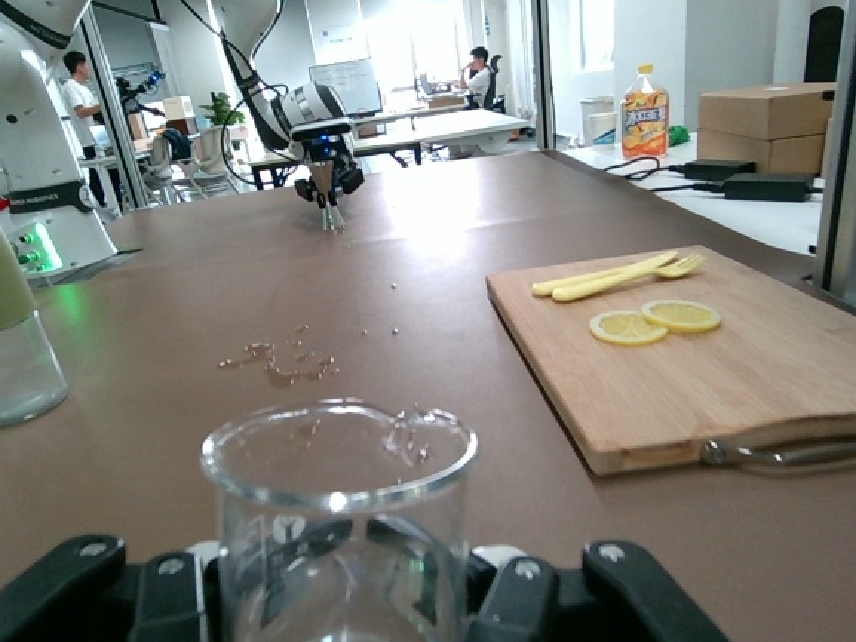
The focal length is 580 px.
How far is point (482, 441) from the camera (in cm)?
37.2
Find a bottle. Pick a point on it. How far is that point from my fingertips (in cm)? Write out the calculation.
Where the fingertips would meet: pixel (367, 515), depth ≈ 16.4 cm
Bottle: pixel (644, 107), depth ≈ 126.1 cm
Forward = object depth - fingertip depth = 126.1 - 16.4 = 109.7 cm
Right of the fingertips ≈ 53.9 cm
Down from the fingertips ≈ -50.0 cm
Distance = sqrt(forward^2 + right^2 + down^2) = sqrt(109.7^2 + 53.9^2 + (-50.0)^2) = 132.1 cm
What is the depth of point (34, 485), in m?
0.39
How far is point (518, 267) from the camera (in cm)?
69.0
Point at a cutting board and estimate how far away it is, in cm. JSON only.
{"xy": [785, 371], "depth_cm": 36.6}
